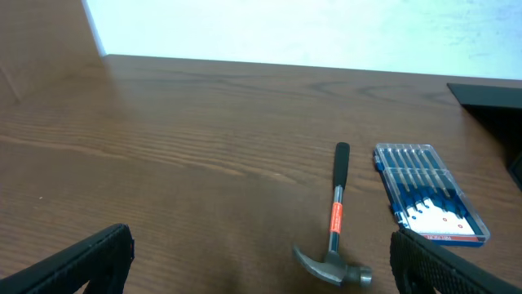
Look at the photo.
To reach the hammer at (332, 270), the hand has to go right.
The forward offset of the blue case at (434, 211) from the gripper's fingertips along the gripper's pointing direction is 13.8 cm.
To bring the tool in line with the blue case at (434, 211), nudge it right.
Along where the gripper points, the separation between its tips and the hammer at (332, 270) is 7.6 cm.
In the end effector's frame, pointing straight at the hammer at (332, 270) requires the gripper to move down.
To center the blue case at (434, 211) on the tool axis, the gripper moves 17.2 cm right and 10.1 cm down.
